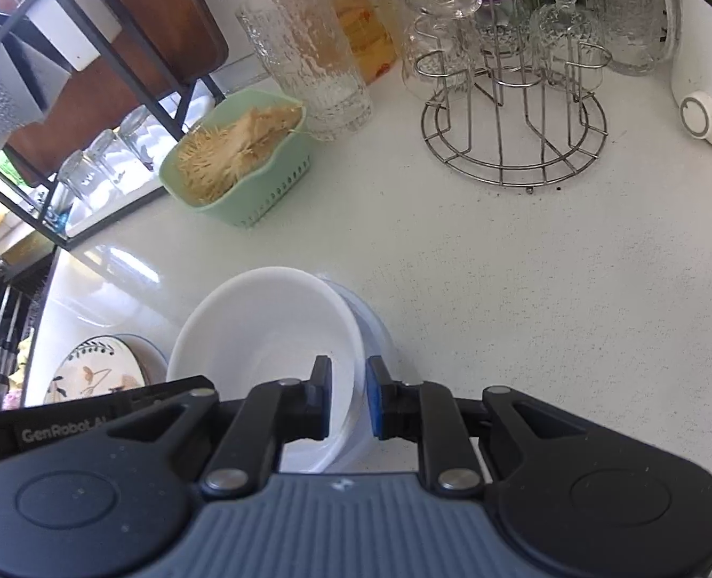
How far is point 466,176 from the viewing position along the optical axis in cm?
30.2

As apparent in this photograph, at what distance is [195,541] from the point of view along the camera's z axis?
0.135 feet

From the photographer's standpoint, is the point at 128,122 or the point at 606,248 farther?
the point at 128,122

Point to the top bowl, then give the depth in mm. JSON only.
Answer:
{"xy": [269, 335], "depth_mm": 208}

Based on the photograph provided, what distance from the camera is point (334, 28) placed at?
29.4 cm

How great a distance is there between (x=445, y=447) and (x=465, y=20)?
0.298 meters

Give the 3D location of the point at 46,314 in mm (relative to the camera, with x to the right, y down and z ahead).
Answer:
(-442, 43, 437)

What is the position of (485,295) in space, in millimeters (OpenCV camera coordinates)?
(87, 5, 255)

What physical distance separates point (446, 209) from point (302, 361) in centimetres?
16.5

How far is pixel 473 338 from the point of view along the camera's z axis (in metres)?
0.245

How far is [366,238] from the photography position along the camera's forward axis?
0.307 meters

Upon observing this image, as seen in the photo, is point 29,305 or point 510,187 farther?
point 29,305

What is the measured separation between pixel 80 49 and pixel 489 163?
0.392 meters

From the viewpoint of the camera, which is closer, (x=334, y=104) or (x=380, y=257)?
(x=380, y=257)

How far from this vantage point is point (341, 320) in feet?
0.561

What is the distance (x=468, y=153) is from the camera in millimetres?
309

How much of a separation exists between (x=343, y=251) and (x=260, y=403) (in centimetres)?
23.1

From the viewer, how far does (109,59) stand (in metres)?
0.268
